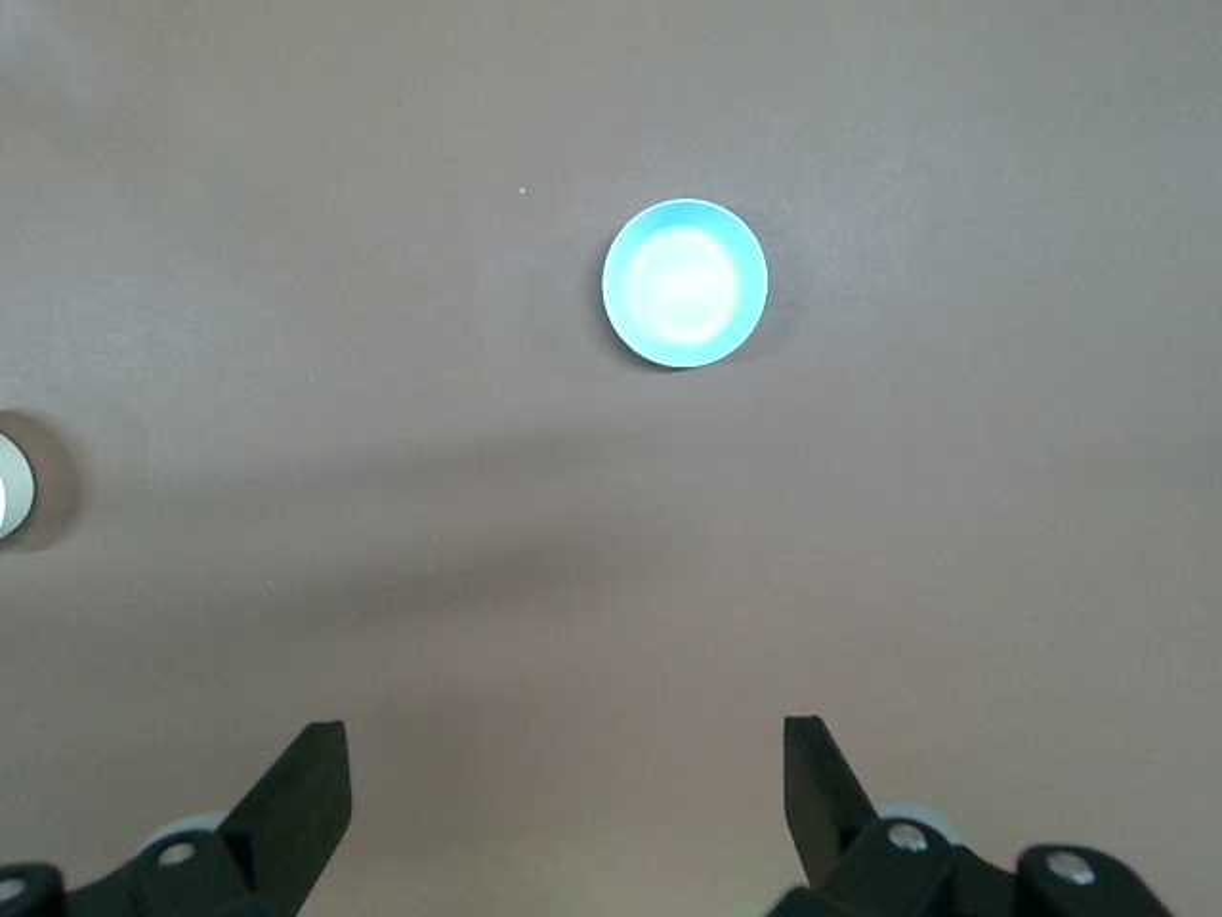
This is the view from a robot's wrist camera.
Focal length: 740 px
The span of the blue bowl @ (686, 281) from edge to edge is 5.0in.
The estimated depth of the white bowl @ (14, 482) from the camera is 22.6in.
